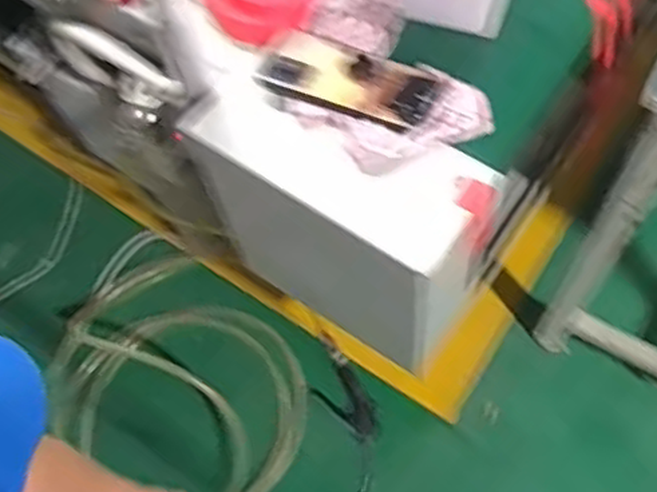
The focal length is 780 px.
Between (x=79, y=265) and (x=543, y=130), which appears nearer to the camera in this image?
(x=543, y=130)

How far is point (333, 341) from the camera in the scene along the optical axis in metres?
1.373

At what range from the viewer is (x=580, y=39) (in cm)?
85.2

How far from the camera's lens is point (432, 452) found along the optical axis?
53.58 inches

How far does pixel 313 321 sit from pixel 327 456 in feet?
0.756

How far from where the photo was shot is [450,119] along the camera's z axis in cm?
67.8

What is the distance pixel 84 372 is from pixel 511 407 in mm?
733

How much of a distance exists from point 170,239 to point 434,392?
543 millimetres

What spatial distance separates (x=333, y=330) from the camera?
4.500 ft

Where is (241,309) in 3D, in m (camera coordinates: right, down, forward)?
(-0.150, 0.111, 1.425)

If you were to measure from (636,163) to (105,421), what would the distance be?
3.395 feet

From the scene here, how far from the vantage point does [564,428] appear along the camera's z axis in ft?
4.457

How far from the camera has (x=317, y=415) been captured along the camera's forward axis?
1375 mm

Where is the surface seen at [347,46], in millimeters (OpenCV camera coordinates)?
(18, -190, 738)

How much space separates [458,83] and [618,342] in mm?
694

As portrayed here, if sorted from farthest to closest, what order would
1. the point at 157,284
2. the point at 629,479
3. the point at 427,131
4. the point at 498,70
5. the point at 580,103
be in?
the point at 157,284, the point at 629,479, the point at 580,103, the point at 498,70, the point at 427,131

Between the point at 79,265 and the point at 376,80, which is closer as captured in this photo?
the point at 376,80

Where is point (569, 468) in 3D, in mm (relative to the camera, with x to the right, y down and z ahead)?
(420, 389, 1340)

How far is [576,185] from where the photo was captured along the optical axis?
1.064 metres

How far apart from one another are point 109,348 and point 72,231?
234mm

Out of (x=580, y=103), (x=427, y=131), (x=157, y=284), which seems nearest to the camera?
(x=427, y=131)

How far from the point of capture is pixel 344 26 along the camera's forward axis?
742 mm

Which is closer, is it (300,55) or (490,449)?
(300,55)
